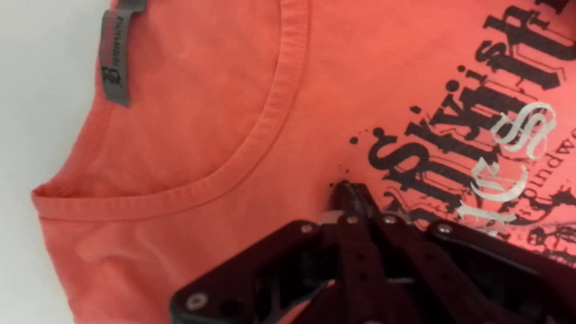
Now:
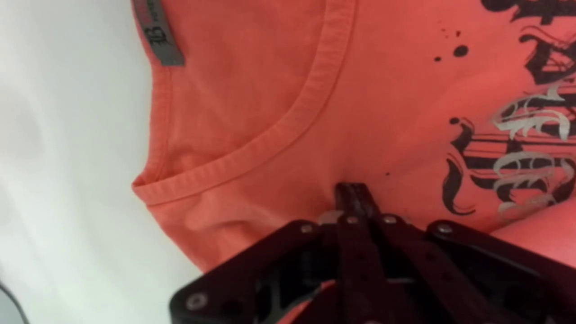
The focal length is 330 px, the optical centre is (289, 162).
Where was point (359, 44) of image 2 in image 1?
[193, 207]
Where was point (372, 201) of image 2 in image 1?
on the gripper
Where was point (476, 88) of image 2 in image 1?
hidden
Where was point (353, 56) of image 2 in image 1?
[187, 214]
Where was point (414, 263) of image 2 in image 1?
on the gripper
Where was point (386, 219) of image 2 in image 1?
on the gripper
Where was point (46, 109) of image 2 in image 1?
out of view
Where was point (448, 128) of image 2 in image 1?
hidden
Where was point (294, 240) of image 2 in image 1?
on the gripper
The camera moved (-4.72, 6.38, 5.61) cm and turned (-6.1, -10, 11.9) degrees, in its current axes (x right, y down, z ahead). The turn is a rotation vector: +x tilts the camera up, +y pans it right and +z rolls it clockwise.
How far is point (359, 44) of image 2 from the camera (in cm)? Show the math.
In image 1: (193, 207)
Lens distortion: small
Without the rotation = (193, 207) rotated by (6.1, 10, -11.9) degrees = (261, 183)
Shift in y = 183 - 44 = 139 px
Pixels from centre = 183 - 162 = 21 px
Depth = (focal length * move down - pixels from centre * move ahead) / shift = (330 * 6.38 - 21 * 5.61) / 139 = (2105.4 - 117.81) / 139 = 1987.59 / 139 = 14.3 cm
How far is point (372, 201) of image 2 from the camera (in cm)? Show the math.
In image 1: it moves with the camera, so can't triangulate
Depth by eye: about 14.5 cm
